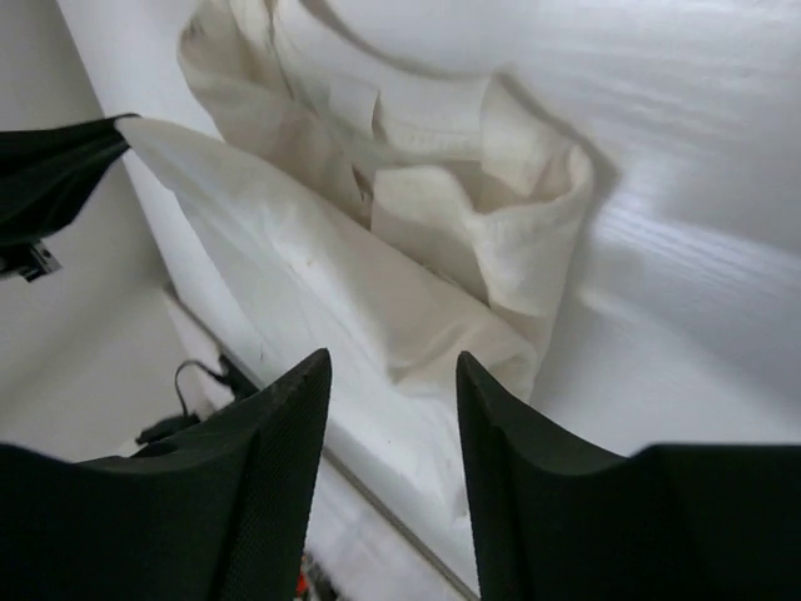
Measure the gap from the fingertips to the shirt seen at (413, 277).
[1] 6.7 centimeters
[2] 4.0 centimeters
[1]
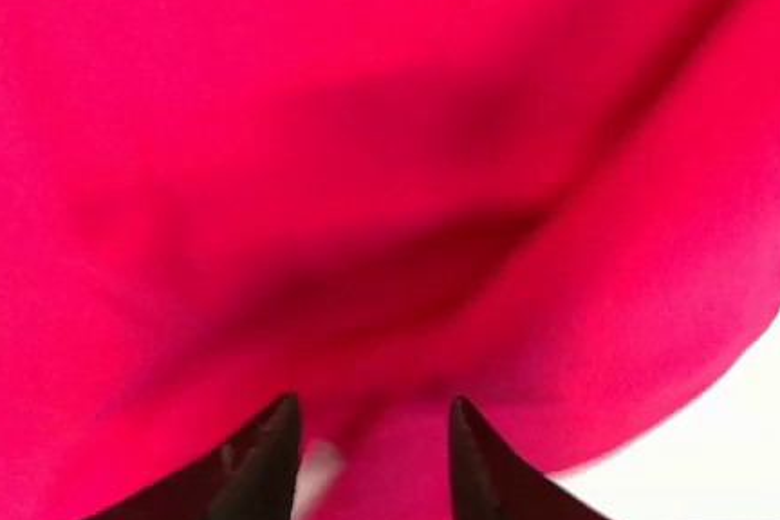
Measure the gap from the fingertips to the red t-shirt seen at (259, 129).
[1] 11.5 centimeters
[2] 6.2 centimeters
[2]
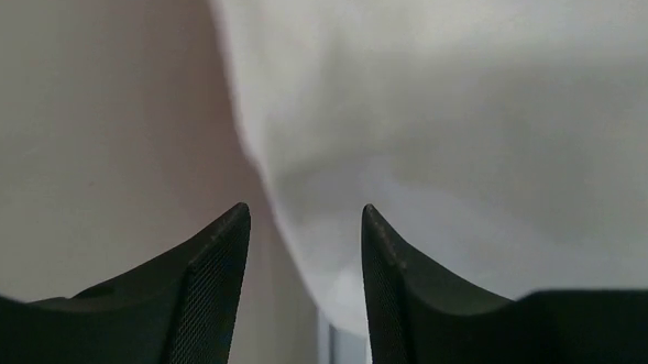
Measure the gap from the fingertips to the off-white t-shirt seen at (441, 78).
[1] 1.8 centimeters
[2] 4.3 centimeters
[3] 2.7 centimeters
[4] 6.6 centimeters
[4]
